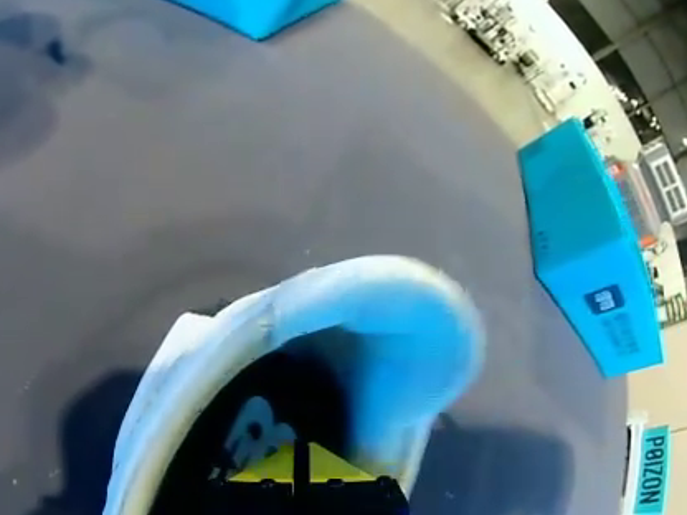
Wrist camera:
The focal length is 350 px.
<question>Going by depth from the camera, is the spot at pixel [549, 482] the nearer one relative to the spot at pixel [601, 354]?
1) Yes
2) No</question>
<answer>1</answer>
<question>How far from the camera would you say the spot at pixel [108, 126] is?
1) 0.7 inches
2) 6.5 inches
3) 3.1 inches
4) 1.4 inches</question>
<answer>2</answer>
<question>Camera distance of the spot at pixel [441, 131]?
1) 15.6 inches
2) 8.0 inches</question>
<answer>1</answer>
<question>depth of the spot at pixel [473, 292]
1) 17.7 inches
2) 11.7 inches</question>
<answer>2</answer>
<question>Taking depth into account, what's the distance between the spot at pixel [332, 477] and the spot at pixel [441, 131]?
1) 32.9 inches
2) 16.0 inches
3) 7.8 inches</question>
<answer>2</answer>
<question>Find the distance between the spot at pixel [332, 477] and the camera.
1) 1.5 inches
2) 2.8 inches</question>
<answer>2</answer>
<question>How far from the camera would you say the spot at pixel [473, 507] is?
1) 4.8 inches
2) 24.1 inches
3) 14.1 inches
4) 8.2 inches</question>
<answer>4</answer>
